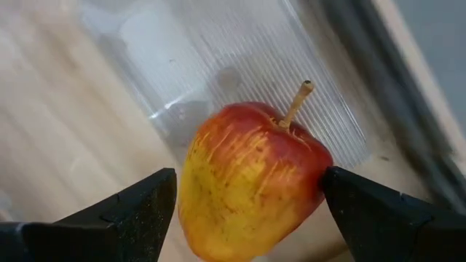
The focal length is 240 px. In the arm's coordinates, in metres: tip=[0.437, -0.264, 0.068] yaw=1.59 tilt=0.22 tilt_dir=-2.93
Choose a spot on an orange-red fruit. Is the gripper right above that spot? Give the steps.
Orange-red fruit: at (250, 181)
Going straight down, the gripper lands at: (253, 173)
Error right in the image ≈ -0.002 m
Error up in the image ≈ 0.004 m
Image right, in the arm's axes = (cos(yaw), sin(yaw)) = (cos(1.59), sin(1.59)) = (-0.019, 1.000)
Image up, in the arm's axes = (-sin(yaw), cos(yaw)) = (-1.000, -0.019)
Move = error right × image right + error up × image up = -0.002 × (-0.019, 1.000) + 0.004 × (-1.000, -0.019) = (-0.004, -0.002) m
New position = tip + move = (0.437, -0.264) + (-0.004, -0.002) = (0.433, -0.266) m
Length of the move = √((-0.004)² + (-0.002)²) = 0.004 m
Lined up (within 0.02 m)? 0.004 < 0.02, so yes
